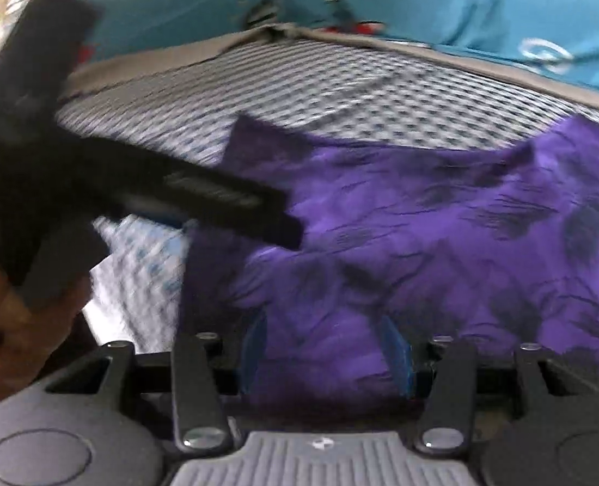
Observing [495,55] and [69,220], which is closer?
[69,220]

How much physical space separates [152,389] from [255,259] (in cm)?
16.1

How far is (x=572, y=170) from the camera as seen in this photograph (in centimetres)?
26.2

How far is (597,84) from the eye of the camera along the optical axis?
16.37 inches

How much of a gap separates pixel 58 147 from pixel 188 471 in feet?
0.411

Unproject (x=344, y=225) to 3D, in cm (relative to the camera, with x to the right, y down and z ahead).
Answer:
(2.9, -1.1, 25.9)

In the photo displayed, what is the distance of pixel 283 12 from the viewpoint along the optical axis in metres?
0.768

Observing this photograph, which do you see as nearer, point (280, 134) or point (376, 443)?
point (376, 443)

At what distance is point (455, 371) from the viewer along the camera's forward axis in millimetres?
78

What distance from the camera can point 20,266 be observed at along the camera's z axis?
144mm

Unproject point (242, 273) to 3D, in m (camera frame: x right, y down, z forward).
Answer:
(-0.034, 0.018, 0.240)

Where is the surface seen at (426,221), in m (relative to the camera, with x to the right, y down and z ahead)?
(0.082, -0.013, 0.255)

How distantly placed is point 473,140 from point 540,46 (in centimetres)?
27.0

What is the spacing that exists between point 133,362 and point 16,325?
0.314ft

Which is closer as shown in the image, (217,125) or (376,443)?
(376,443)

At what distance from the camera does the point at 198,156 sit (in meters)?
0.368

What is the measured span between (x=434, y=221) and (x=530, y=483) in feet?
0.734

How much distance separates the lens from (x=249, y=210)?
0.495ft

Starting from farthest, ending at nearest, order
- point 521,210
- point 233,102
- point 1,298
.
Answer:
point 233,102
point 521,210
point 1,298

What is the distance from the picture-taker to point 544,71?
0.468 meters

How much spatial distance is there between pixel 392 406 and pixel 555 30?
56.3 cm

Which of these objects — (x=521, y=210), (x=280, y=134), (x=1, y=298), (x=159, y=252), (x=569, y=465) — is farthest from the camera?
(x=280, y=134)

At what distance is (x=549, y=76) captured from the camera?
1.518ft
